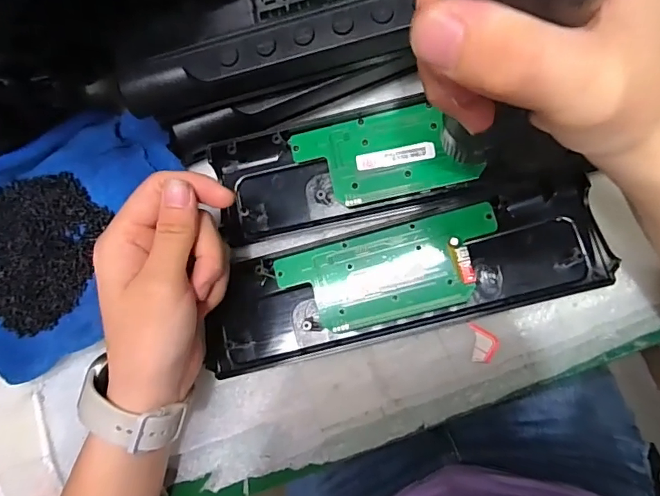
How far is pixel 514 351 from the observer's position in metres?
0.293

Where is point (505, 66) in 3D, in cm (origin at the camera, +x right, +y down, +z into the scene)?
(4.3, -4.5, 11.9)

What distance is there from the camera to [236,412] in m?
0.313

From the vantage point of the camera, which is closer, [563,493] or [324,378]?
[324,378]

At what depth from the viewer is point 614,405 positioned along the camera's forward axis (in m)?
0.469

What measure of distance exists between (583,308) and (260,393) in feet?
0.677

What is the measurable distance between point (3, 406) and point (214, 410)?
0.508ft

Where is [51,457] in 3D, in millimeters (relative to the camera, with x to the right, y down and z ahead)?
(-189, 142, 328)

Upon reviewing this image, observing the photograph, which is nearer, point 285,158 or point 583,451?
point 285,158

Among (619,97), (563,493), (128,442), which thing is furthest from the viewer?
(563,493)

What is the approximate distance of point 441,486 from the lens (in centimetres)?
42.0

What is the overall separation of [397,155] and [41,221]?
252mm

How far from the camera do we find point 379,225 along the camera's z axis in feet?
1.013

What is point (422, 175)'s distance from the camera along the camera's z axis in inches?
11.89

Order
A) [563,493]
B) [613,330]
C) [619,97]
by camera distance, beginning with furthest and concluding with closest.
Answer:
[563,493]
[613,330]
[619,97]

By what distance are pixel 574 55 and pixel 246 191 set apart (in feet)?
0.774

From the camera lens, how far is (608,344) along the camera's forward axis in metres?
0.288

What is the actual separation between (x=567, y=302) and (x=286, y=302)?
173 millimetres

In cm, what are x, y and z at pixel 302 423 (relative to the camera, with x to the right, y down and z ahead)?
(-1.7, 11.1, 30.7)

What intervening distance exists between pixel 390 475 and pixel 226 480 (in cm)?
20.4

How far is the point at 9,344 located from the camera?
1.088 feet

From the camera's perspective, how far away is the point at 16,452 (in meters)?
0.332

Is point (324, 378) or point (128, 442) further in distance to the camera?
point (324, 378)
